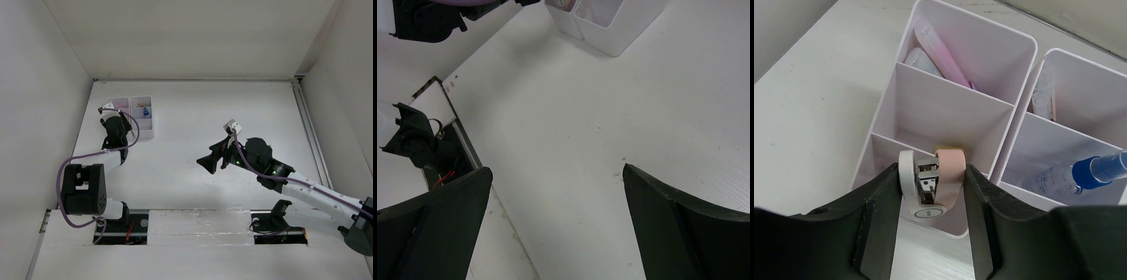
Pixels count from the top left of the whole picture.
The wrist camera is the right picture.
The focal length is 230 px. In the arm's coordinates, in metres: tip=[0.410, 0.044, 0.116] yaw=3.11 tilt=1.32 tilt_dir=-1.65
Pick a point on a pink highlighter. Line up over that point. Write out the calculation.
Pink highlighter: at (940, 56)
Where the gripper would land: (932, 168)
Error right in the picture ≈ 0.005 m
Error up in the picture ≈ 0.093 m
Picture right, in the arm's axes = (cos(yaw), sin(yaw)) = (cos(3.11), sin(3.11)) = (-1.000, 0.032)
Picture up, in the arm's axes = (-sin(yaw), cos(yaw)) = (-0.032, -1.000)
Move = error right · picture right + error up · picture up = 0.005 · (-1.000, 0.032) + 0.093 · (-0.032, -1.000) = (-0.008, -0.093) m
Target = tip + move = (0.410, 0.044) + (-0.008, -0.093) = (0.402, -0.049) m
Length of the move = √((-0.008)² + (-0.093)²) = 0.093 m
Lined up before moving (within 0.02 m)? 0.093 ≥ 0.02, so no
